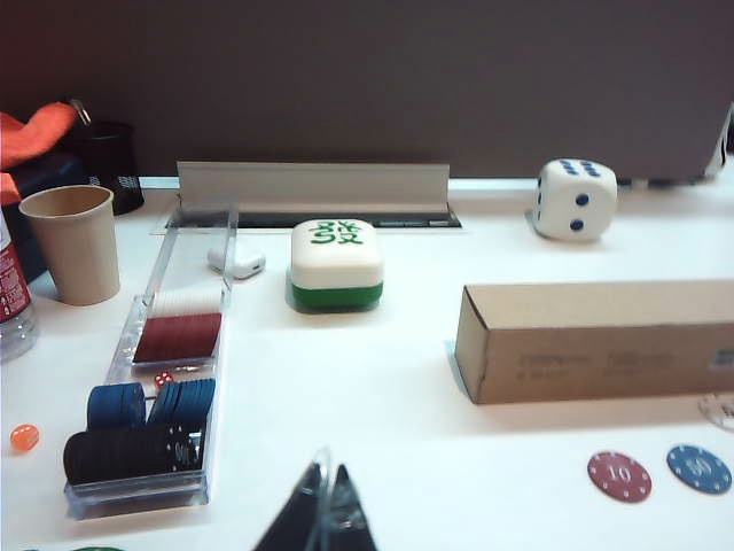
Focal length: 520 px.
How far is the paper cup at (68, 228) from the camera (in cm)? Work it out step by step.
Real span ≈ 11.2 cm
Edge pixels: (65, 186), (74, 306)
Apparent span = √((74 - 65)² + (306 - 186)²) = 120 px
Distance = focal length × real span / apparent span = 520 × 11.2 / 120 = 48.5 cm
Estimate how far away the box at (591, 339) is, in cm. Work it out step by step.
Real span ≈ 9.1 cm
Edge pixels: (591, 282), (593, 398)
Apparent span = √((593 - 591)² + (398 - 282)²) = 116 px
Distance = focal length × real span / apparent span = 520 × 9.1 / 116 = 40.8 cm
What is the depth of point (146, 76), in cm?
66.6
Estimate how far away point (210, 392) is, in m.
0.343
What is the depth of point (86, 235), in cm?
45.1
